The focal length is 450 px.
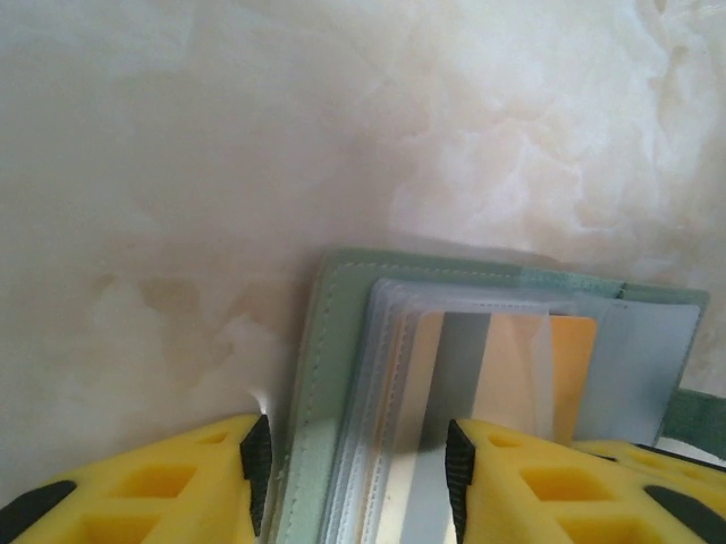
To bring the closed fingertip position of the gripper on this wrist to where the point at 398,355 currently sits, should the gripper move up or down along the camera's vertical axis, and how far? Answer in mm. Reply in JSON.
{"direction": "up", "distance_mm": 19}

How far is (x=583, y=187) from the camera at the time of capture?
0.123m

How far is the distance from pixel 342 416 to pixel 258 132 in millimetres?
58

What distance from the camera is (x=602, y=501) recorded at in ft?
0.202

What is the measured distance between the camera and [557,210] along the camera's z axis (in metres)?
0.120

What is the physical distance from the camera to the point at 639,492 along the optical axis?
0.061m

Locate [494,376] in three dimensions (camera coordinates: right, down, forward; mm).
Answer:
(30, 22, 98)

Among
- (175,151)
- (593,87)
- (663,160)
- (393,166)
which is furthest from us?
(663,160)

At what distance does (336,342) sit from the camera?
0.088 m

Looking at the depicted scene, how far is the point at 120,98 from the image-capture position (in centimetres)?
6.7

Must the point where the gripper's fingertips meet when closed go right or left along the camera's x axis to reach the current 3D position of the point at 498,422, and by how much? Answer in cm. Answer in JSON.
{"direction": "right", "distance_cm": 3.2}

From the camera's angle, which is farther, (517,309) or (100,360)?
(517,309)

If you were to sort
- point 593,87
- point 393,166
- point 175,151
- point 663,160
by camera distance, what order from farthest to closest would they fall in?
point 663,160 > point 593,87 > point 393,166 > point 175,151

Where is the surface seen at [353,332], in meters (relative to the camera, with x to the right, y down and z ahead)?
(0.000, 0.011, 0.090)

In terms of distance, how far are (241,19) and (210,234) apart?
0.036 m

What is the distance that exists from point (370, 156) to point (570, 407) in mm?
80

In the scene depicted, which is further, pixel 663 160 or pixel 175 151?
pixel 663 160

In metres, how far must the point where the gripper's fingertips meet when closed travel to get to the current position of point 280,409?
0.018

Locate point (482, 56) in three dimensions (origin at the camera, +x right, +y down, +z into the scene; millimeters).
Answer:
(28, -48, 97)

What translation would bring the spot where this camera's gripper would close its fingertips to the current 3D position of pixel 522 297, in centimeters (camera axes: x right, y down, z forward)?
(4.0, -2.9, 1.4)

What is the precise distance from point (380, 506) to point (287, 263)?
5.3cm

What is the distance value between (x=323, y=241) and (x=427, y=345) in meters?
0.029

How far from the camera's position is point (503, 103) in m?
0.103

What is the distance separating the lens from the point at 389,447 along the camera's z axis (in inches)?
3.52

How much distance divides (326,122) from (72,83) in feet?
0.134

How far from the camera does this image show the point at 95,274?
0.072m
